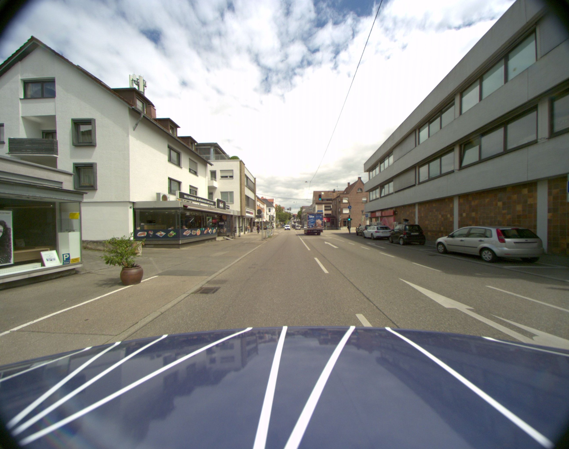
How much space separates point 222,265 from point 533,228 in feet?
47.5

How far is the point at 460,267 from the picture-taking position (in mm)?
7923

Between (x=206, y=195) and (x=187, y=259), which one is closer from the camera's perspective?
(x=187, y=259)

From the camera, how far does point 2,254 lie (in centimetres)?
466

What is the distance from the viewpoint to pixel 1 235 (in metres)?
4.64

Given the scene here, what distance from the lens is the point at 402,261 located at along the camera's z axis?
9.03m

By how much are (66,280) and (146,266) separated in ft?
7.35

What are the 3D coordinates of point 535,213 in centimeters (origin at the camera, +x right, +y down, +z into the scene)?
(1170, -64, 934)

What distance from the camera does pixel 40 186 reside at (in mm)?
5691

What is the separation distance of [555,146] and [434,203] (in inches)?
359

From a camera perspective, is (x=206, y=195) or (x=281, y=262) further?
(x=206, y=195)

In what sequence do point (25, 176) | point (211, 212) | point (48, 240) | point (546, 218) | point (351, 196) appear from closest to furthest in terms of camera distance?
point (25, 176), point (48, 240), point (546, 218), point (211, 212), point (351, 196)

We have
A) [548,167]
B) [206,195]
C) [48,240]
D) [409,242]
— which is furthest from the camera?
[206,195]

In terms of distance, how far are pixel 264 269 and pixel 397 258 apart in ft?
21.9

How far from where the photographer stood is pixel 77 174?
40.4 ft

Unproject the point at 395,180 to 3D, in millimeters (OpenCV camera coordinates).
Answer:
(13290, -5573, 24156)

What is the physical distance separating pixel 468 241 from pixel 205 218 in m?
19.0

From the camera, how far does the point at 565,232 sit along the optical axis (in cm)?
819

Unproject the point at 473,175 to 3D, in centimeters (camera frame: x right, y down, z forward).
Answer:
(1139, -310, 1213)

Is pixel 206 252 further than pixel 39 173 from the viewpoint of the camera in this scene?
Yes

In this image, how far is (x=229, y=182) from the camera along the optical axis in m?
28.8

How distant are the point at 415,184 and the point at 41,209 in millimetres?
24643

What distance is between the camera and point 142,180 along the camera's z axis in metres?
13.3
